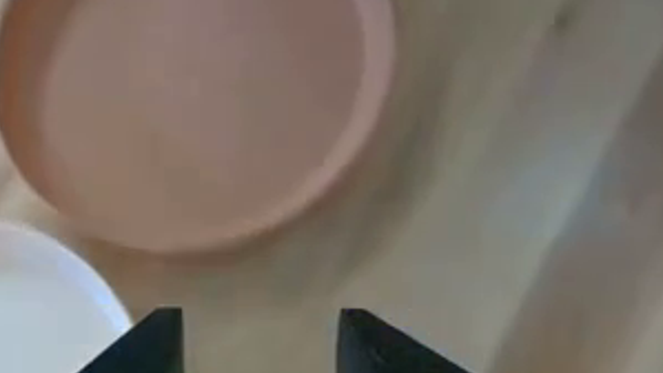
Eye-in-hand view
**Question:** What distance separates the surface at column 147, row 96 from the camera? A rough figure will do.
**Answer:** 13 inches.

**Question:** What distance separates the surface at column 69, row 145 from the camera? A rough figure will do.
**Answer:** 13 inches.

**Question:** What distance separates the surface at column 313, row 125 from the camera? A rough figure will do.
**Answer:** 13 inches.

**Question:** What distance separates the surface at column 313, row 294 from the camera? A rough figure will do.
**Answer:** 12 inches.

